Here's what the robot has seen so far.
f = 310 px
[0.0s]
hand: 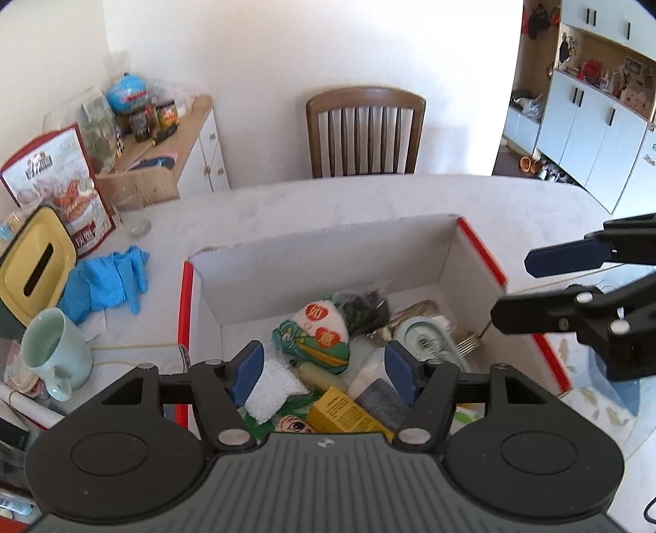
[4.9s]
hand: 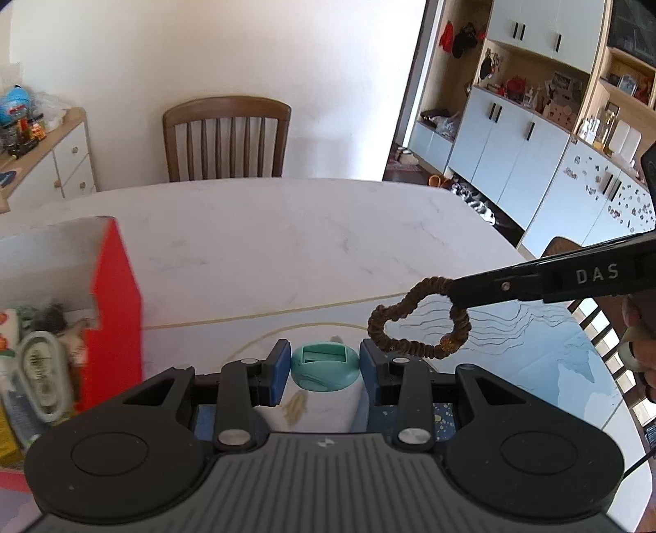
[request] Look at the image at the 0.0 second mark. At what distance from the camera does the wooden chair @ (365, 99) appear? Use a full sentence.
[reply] In camera coordinates, the wooden chair @ (365, 99) has a depth of 962 millimeters.
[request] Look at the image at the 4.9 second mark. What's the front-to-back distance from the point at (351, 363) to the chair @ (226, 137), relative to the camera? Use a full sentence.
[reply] The depth of the chair @ (226, 137) minus the depth of the point at (351, 363) comes out to 863 millimeters.
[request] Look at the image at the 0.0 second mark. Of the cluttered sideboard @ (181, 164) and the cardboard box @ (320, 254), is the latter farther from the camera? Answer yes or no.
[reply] No.
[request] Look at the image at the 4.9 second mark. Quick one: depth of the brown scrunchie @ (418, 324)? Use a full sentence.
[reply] The photo places the brown scrunchie @ (418, 324) at a depth of 333 millimeters.
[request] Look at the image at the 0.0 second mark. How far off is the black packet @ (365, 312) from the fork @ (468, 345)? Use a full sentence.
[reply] The Euclidean distance from the fork @ (468, 345) to the black packet @ (365, 312) measures 111 millimeters.
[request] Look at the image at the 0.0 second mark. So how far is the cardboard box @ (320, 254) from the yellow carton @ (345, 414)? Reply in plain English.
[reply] Straight-line distance, the cardboard box @ (320, 254) to the yellow carton @ (345, 414): 152 millimeters.
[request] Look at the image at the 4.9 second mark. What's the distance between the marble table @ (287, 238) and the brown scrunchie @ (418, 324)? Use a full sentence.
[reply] The vector from the marble table @ (287, 238) to the brown scrunchie @ (418, 324) has a length of 201 millimeters.
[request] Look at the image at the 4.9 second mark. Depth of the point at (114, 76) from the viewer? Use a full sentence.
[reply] The point at (114, 76) is at a depth of 706 millimeters.
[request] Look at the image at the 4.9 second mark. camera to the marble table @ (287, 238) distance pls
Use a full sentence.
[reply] The marble table @ (287, 238) sits 406 millimeters from the camera.
